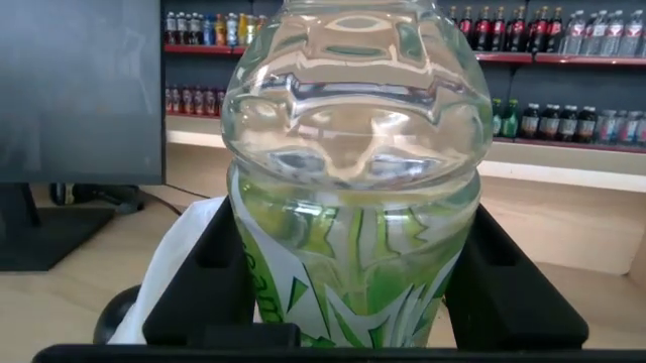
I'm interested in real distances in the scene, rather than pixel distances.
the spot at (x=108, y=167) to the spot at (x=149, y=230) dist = 14 cm
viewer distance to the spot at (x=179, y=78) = 199 cm
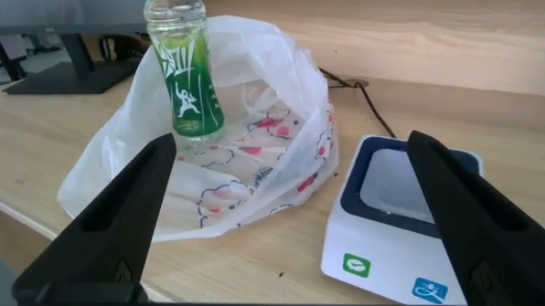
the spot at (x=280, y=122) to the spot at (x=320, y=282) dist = 26 cm
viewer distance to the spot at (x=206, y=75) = 38 cm
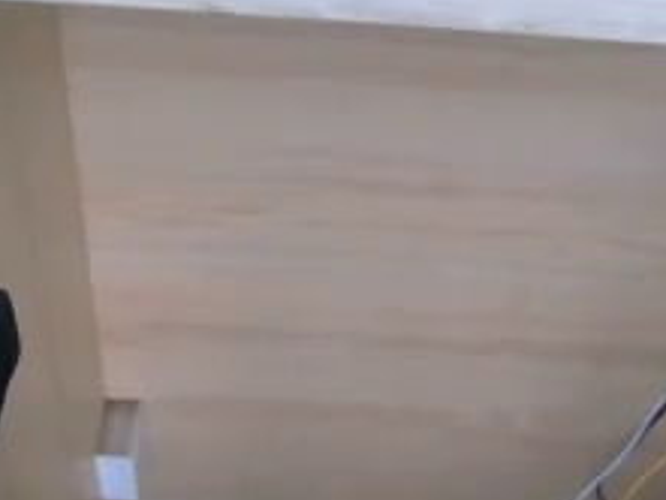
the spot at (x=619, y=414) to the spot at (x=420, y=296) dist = 31 cm
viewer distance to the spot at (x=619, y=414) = 116 cm
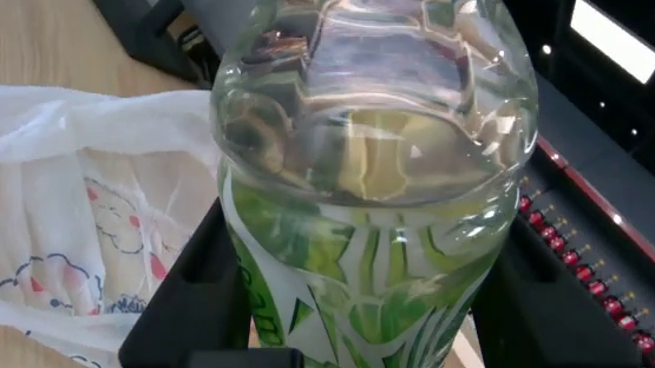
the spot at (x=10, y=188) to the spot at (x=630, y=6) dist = 407 cm
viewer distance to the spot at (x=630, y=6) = 305 cm
